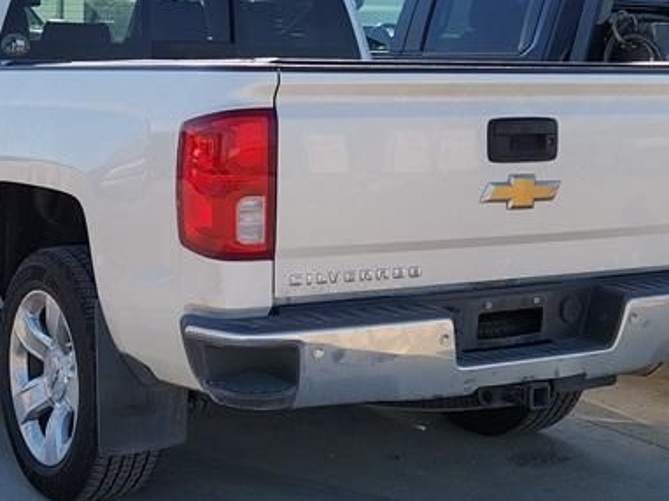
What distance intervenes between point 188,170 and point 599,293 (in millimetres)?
1482

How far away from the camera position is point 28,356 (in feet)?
14.3

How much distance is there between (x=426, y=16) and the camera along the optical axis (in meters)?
6.67

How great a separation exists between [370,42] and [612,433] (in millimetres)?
2761

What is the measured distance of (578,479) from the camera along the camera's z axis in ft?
15.6

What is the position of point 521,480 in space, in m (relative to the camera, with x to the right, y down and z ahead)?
(0.72, 0.89, 4.71)

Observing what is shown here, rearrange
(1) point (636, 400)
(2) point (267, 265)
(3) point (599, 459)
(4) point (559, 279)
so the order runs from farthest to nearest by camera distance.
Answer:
(1) point (636, 400)
(3) point (599, 459)
(4) point (559, 279)
(2) point (267, 265)

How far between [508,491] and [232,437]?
1179mm

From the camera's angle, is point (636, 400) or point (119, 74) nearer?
point (119, 74)

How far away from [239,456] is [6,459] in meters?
0.92

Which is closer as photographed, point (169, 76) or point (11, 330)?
point (169, 76)

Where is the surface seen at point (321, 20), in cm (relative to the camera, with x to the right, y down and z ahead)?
(-6, -111, 572)

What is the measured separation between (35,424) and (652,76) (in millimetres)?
2484

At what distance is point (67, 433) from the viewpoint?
4.16 meters

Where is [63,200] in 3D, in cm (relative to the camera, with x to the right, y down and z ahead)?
(-99, -18, 433)

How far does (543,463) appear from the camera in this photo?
492cm

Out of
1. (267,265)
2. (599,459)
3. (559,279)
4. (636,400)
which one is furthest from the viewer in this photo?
(636,400)

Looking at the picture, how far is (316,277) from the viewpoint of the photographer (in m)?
3.45

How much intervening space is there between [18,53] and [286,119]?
1.92 meters

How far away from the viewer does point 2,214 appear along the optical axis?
452cm

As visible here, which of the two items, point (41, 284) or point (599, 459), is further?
point (599, 459)

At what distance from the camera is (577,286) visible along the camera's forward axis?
13.1ft

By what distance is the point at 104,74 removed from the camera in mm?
3762
